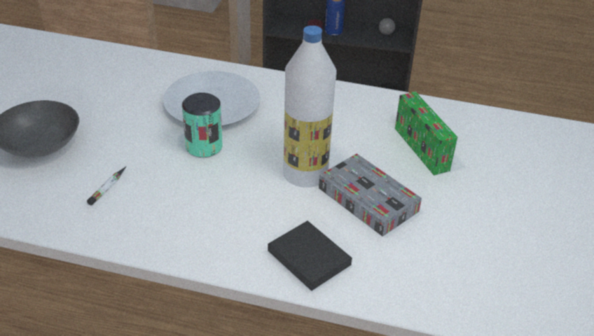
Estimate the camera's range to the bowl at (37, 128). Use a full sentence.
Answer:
The distance between the lens and the bowl at (37, 128) is 1.45 m.
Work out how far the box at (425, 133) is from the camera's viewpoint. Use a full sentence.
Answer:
From the look of it, the box at (425, 133) is 1.37 m from the camera.
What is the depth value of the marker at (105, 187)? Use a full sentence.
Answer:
The marker at (105, 187) appears at a camera distance of 1.31 m.
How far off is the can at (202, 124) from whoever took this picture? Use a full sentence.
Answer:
The can at (202, 124) lies at roughly 1.35 m from the camera.
